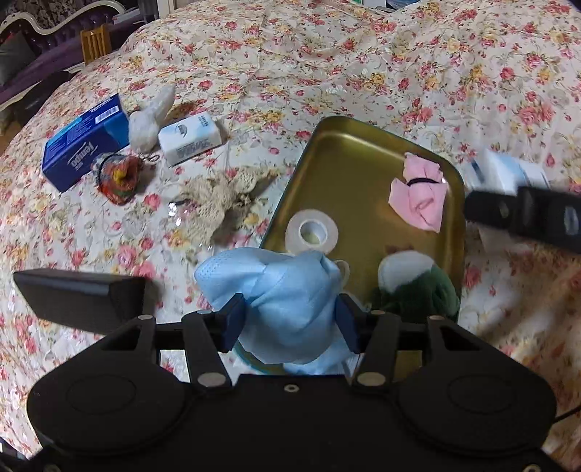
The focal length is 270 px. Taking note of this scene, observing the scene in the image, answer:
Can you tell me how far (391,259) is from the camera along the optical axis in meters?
0.238

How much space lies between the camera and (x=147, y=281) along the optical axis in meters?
0.241

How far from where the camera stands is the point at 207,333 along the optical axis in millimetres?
83

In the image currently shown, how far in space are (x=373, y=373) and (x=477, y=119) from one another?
1.239 feet

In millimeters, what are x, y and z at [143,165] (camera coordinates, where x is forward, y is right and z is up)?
(293, -187, 88)

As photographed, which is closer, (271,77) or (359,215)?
(359,215)

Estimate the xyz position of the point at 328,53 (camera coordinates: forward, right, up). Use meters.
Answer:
(0.456, 0.071, 0.369)

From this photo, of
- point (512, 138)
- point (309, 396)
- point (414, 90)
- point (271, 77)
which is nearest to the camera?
point (309, 396)

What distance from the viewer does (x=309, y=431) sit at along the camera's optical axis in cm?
4.5

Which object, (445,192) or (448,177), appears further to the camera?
(448,177)

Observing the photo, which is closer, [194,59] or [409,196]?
[409,196]

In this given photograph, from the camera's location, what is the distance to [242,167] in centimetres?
30.4

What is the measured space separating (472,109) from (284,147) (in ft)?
0.901

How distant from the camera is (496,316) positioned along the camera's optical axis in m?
0.221

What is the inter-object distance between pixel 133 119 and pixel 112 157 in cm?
6.5

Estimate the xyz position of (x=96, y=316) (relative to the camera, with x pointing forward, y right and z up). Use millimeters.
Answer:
(189, -178, -73)

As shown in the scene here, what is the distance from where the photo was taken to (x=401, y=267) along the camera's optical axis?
0.225 m

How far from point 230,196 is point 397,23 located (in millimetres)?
505

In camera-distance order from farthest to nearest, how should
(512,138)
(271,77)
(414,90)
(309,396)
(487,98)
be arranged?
(271,77), (414,90), (487,98), (512,138), (309,396)

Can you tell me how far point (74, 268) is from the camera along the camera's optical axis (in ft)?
0.789

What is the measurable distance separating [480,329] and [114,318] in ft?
1.184

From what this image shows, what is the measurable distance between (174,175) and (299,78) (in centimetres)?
30.8

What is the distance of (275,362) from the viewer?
0.451 ft
